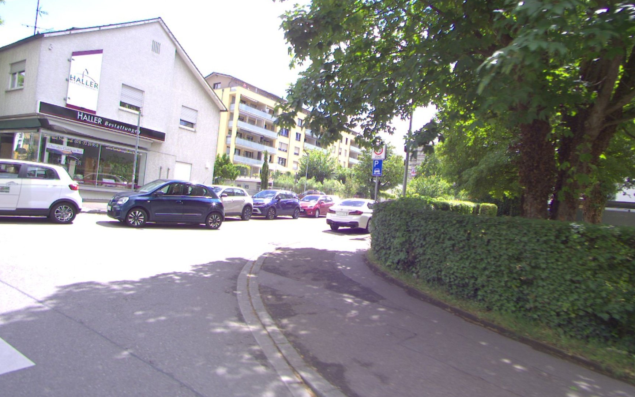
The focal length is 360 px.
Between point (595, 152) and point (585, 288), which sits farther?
point (595, 152)

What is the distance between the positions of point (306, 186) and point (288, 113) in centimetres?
4031

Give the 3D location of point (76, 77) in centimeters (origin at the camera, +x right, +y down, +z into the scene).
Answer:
(-1075, -520, 1602)

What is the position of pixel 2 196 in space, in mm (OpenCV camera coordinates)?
(-7485, -48, 8486)

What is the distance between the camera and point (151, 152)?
777 inches

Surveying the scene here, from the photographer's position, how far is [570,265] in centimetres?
420

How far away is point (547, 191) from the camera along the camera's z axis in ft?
23.4

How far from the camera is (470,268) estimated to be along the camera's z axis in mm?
5228

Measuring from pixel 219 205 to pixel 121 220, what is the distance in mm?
3123

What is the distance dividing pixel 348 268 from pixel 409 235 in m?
1.53

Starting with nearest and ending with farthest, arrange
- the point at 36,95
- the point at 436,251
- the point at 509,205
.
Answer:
the point at 436,251 < the point at 36,95 < the point at 509,205

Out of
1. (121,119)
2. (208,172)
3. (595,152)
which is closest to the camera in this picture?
(595,152)

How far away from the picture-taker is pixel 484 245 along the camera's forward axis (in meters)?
5.09

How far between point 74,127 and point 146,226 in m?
8.09

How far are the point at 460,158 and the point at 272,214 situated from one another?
9.64 m

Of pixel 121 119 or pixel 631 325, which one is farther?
pixel 121 119

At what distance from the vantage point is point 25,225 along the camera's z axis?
9181mm

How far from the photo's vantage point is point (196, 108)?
22.0 meters

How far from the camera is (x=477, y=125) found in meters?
4.09

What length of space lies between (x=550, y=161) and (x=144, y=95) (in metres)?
18.5

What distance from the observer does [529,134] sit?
7191 millimetres

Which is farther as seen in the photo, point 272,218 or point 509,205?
point 509,205

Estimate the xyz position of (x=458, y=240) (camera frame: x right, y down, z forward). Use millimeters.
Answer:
(2091, 598, 5384)
